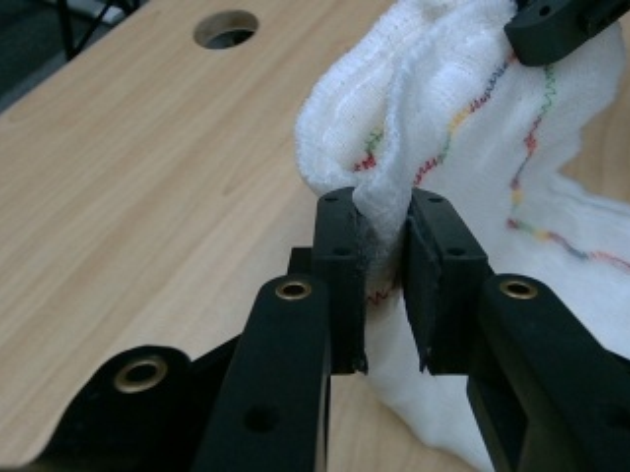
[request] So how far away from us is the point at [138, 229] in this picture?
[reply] 9.3 inches.
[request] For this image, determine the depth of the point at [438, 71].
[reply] 4.8 inches.
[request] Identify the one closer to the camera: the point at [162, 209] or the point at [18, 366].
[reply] The point at [18, 366].
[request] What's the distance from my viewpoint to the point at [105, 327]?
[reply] 8.2 inches.
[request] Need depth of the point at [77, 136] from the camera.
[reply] 11.1 inches.
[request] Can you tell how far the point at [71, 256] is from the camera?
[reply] 9.2 inches.
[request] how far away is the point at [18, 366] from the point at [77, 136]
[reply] 5.8 inches.
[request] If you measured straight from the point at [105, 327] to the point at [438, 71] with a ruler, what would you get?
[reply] 7.2 inches.
